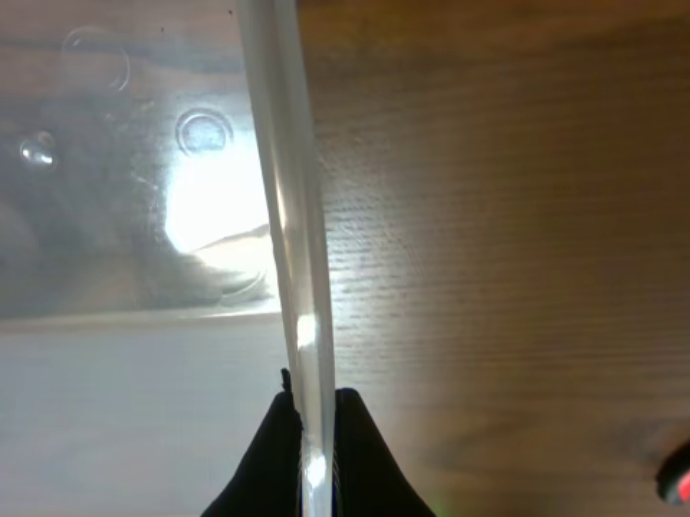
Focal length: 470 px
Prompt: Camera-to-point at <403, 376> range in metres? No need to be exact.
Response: Roughly 0.23 m.

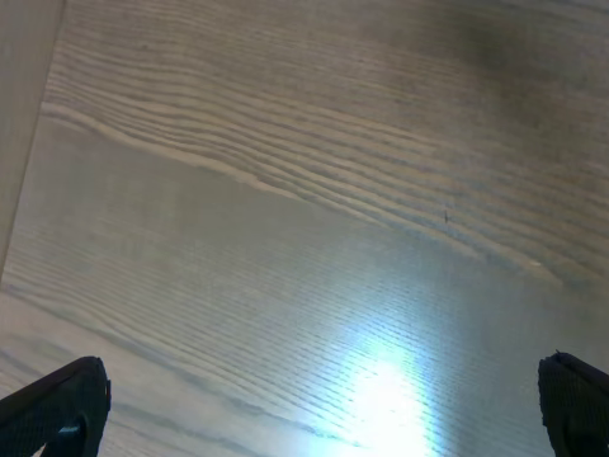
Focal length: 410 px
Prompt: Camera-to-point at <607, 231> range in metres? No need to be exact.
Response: Roughly 0.29 m.

